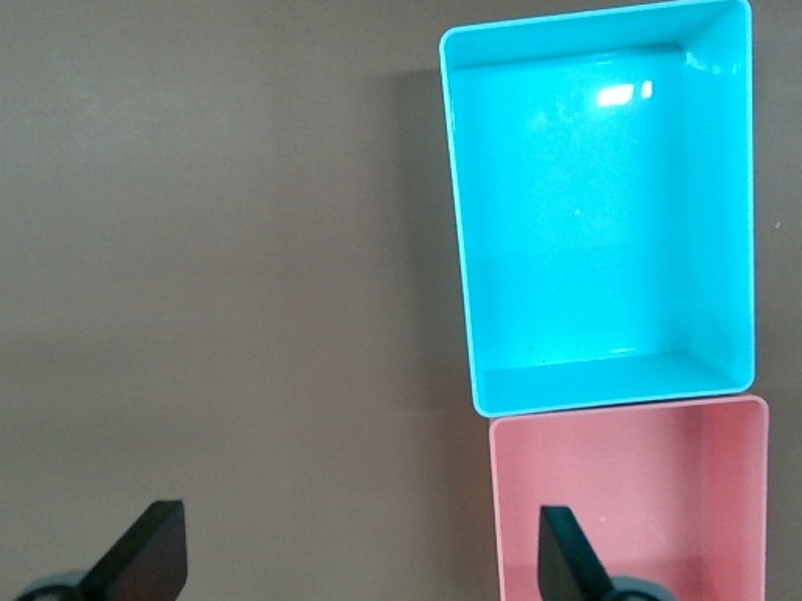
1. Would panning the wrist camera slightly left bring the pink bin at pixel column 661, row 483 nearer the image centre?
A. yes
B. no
B
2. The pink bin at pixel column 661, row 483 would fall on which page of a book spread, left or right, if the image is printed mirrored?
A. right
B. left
B
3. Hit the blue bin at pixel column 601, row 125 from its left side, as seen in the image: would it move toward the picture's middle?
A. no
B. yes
A
